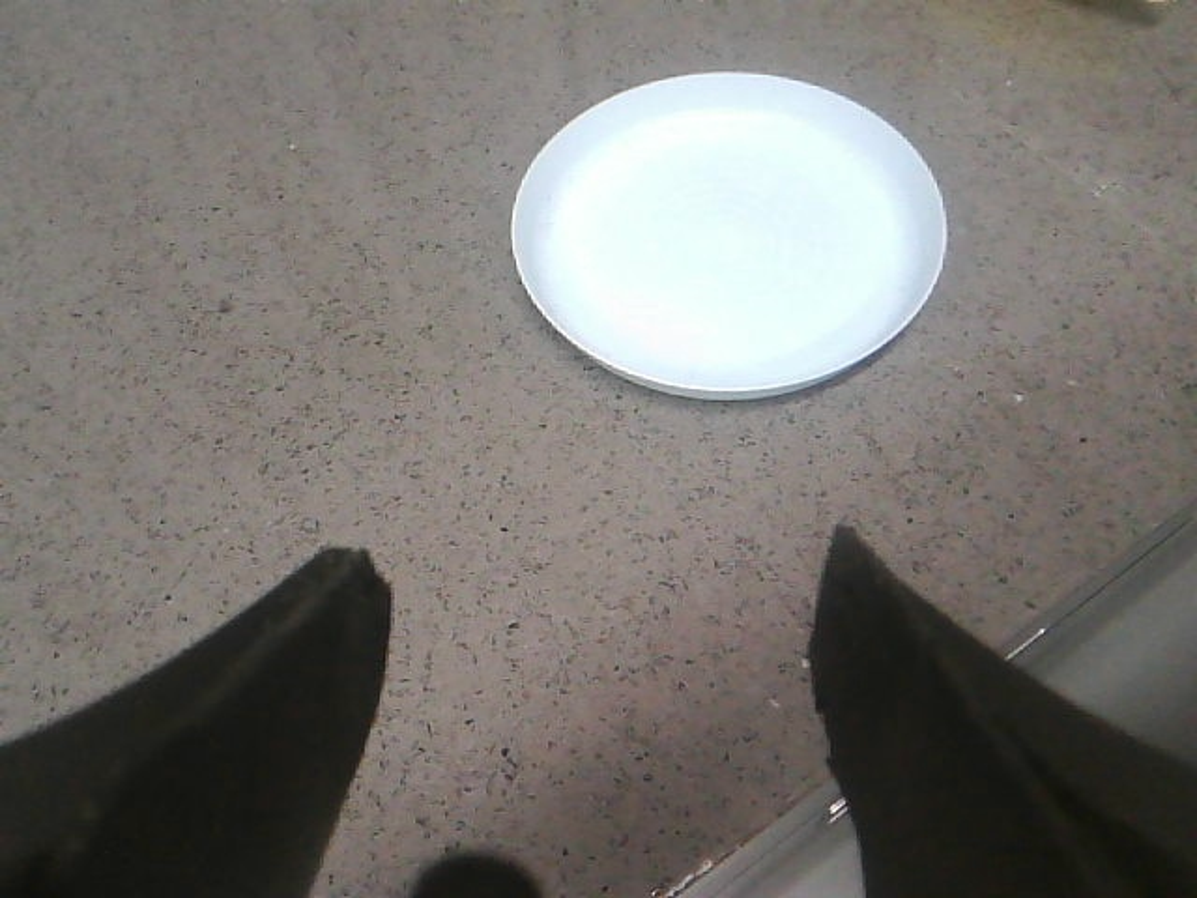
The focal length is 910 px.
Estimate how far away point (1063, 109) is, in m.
0.442
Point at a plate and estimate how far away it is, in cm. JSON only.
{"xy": [730, 234], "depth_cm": 40.7}
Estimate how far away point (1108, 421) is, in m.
0.350
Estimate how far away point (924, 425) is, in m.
0.353
